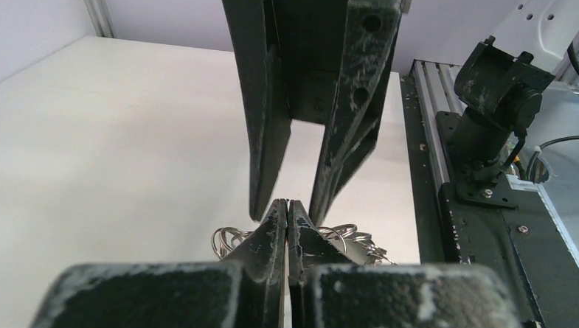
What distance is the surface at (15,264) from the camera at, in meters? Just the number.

0.306

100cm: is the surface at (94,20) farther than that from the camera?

No

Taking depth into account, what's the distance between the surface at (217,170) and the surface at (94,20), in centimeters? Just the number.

59.8

